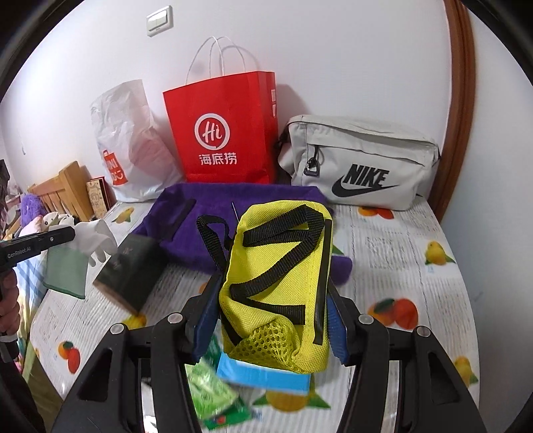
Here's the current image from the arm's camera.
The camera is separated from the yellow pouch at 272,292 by 0.107 meters.
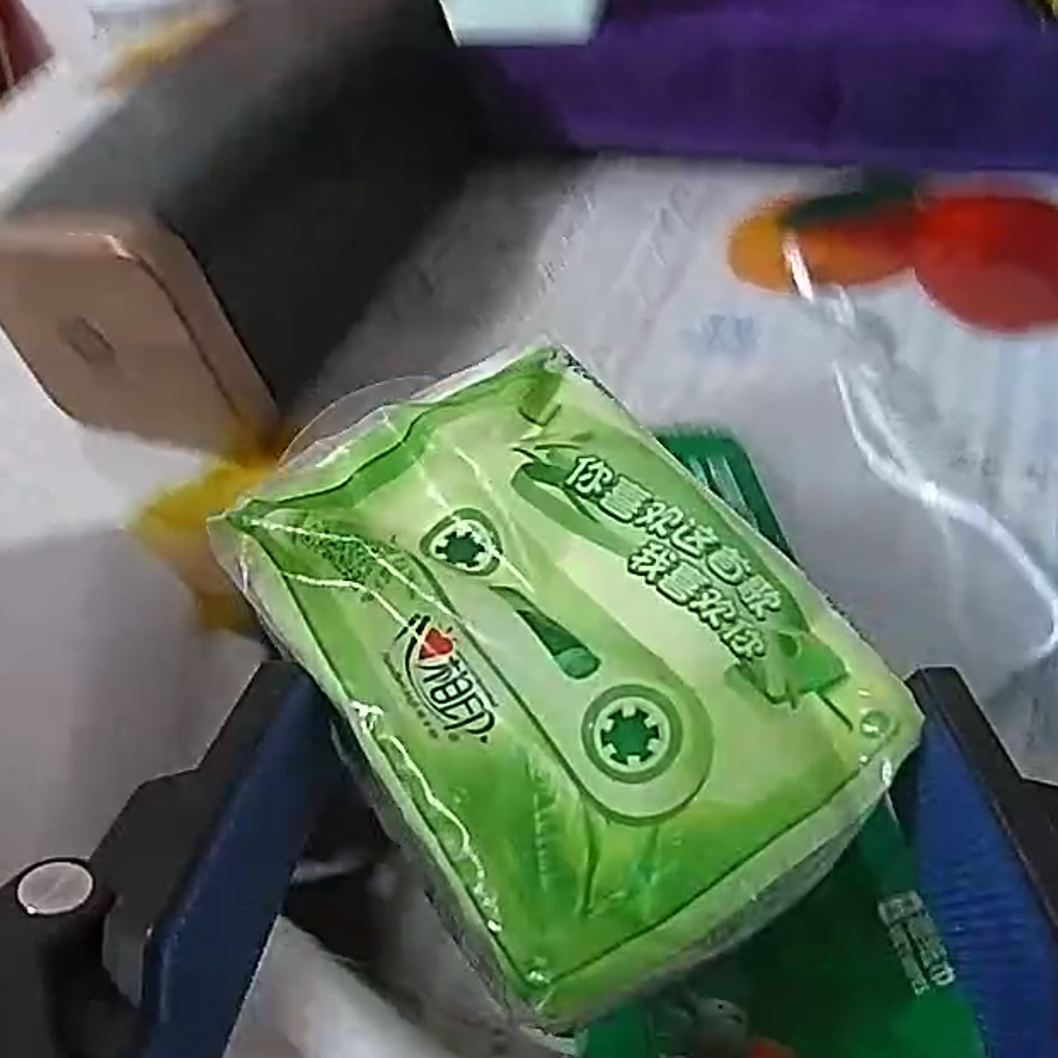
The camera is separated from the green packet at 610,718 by 0.103 meters.
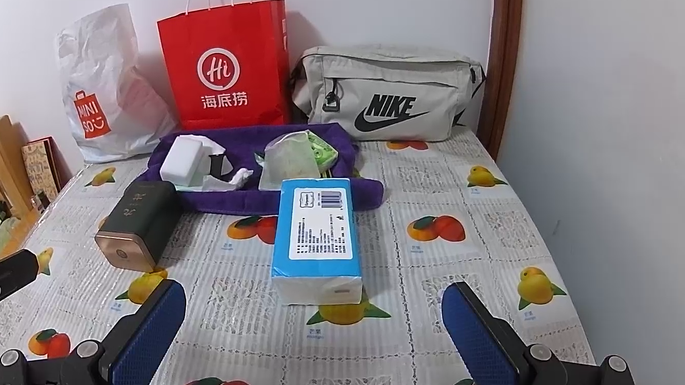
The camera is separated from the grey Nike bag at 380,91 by 0.550 meters.
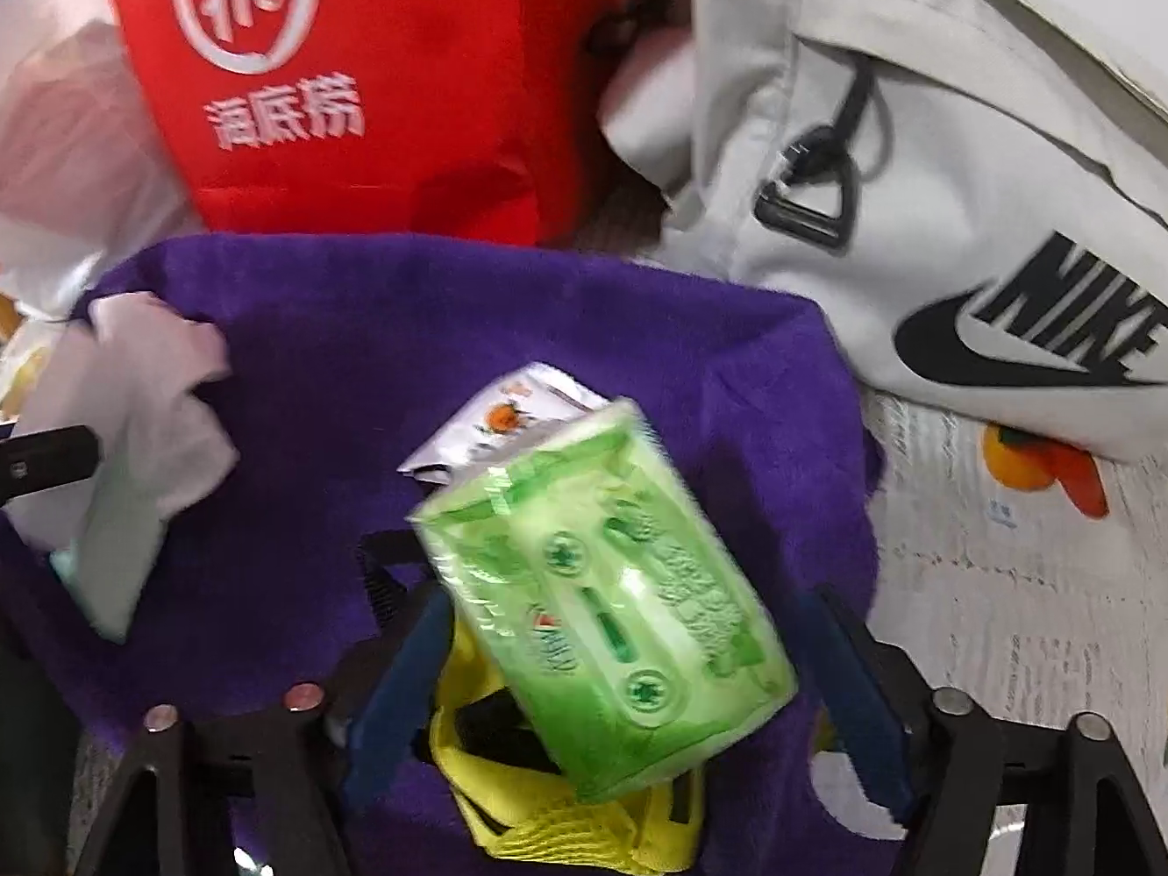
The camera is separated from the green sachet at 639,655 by 0.099 meters.
